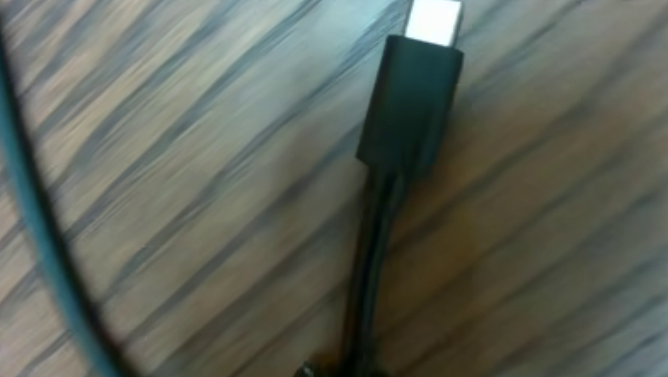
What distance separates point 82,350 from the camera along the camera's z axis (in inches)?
4.08

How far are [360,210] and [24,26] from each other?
0.067 m

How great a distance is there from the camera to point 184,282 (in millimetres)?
100

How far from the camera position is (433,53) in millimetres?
84

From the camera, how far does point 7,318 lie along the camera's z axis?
0.349 ft

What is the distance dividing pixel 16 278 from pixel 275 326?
0.164 feet

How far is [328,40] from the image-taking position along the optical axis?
0.091m

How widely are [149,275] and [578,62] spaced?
0.081 meters

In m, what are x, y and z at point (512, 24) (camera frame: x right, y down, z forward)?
(0.028, -0.026, 0.086)

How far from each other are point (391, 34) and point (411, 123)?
0.56 inches

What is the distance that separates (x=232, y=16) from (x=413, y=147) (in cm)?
3.7

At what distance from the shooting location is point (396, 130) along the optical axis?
8.6 centimetres

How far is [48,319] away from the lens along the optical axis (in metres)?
0.105

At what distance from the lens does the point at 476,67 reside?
0.087 metres

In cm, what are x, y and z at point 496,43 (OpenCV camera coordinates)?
(2.6, -2.3, 8.7)

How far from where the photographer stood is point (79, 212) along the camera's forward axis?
10.2 centimetres

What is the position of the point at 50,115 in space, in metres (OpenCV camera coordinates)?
(-0.050, -0.013, 0.100)

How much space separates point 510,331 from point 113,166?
0.075 meters
